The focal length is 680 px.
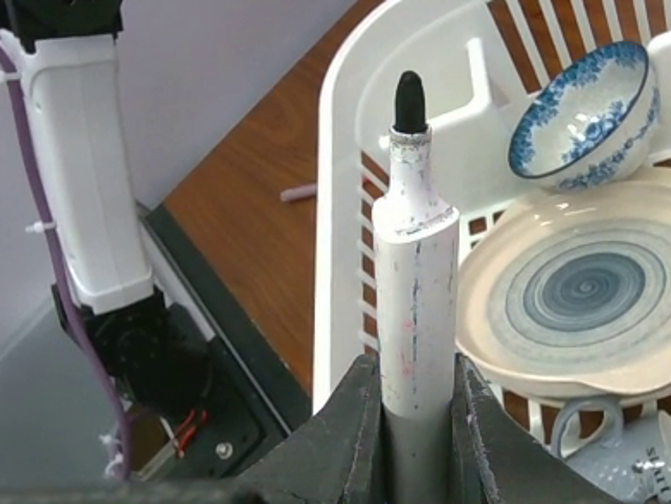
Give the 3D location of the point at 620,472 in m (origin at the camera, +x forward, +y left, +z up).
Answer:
(0.345, -0.154, -0.120)

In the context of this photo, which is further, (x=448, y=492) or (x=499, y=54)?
(x=499, y=54)

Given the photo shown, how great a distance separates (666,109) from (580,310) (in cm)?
17.5

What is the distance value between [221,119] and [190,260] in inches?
7.54

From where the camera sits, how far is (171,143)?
828 millimetres

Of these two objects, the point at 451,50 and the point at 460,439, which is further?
the point at 451,50

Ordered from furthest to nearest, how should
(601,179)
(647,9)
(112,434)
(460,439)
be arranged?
(112,434) > (647,9) > (601,179) > (460,439)

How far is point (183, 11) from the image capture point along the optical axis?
75.4 cm

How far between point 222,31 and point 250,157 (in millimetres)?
144

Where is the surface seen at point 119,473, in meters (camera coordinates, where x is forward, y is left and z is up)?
(0.636, 0.196, -0.203)

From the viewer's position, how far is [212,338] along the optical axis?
67.3 cm

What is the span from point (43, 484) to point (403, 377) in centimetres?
68.8

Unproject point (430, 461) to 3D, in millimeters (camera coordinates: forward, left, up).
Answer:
(113, -16, -36)

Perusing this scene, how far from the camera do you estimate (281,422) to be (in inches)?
22.84

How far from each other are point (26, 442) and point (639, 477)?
0.63 m

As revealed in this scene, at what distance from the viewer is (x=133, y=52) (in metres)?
0.75

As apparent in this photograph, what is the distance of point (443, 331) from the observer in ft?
0.33

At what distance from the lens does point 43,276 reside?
83.6 centimetres

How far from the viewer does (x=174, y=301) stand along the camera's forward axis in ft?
2.37

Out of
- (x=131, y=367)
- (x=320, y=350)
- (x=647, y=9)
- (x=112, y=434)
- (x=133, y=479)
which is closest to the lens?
(x=320, y=350)

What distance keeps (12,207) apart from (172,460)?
0.35 m

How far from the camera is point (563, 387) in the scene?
34.7 cm
